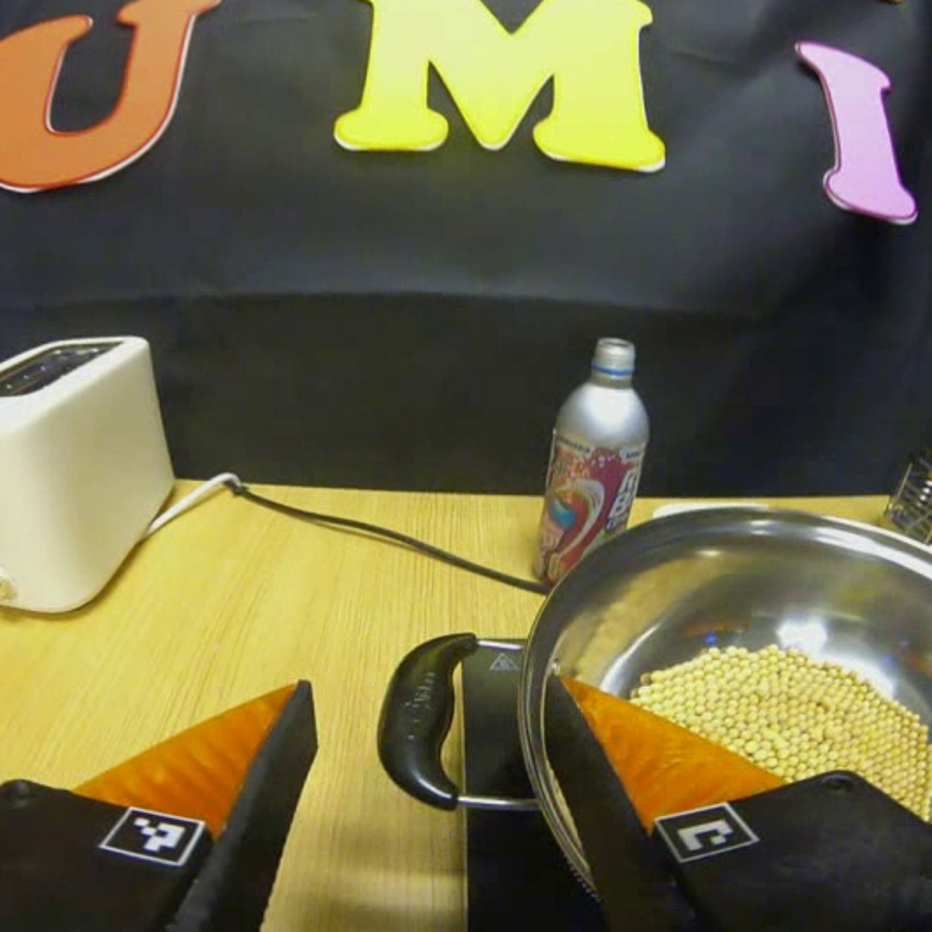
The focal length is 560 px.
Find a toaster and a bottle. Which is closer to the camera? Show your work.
Toaster: at (43, 469), depth ≈ 27.5 cm
Bottle: at (595, 462), depth ≈ 31.9 cm
Comparison: 27.5 < 31.9
Closer: toaster
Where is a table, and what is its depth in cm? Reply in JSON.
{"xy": [57, 694], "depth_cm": 23.9}
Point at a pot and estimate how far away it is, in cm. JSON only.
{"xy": [811, 641], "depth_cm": 22.4}
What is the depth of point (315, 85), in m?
0.441
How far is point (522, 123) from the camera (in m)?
0.474
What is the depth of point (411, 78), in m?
0.449
